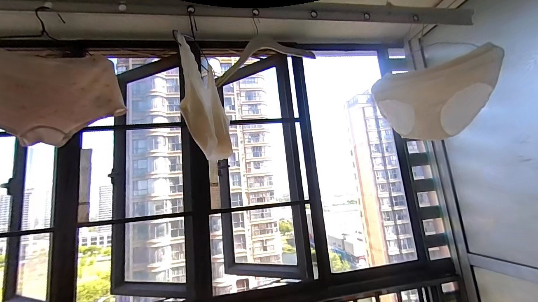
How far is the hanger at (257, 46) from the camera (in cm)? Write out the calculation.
Edge pixels: (215, 84), (315, 54)
Real size ≈ 30.5 cm
Size in pixels = √((315 - 215)² + (84 - 54)²) = 104 px
Focal length ≈ 250 px
Distance from the camera = focal length × real size / size in pixels = 250 × 30.5 / 104 = 73.3 cm
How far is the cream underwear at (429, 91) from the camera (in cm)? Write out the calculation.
Edge pixels: (373, 99), (504, 57)
Real size ≈ 45.1 cm
Size in pixels = √((504 - 373)² + (99 - 57)²) = 138 px
Distance from the camera = focal length × real size / size in pixels = 250 × 45.1 / 138 = 81.7 cm
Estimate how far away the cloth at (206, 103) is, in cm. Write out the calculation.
Edge pixels: (175, 30), (217, 161)
Real size ≈ 37.1 cm
Size in pixels = √((217 - 175)² + (161 - 30)²) = 138 px
Distance from the camera = focal length × real size / size in pixels = 250 × 37.1 / 138 = 67.2 cm
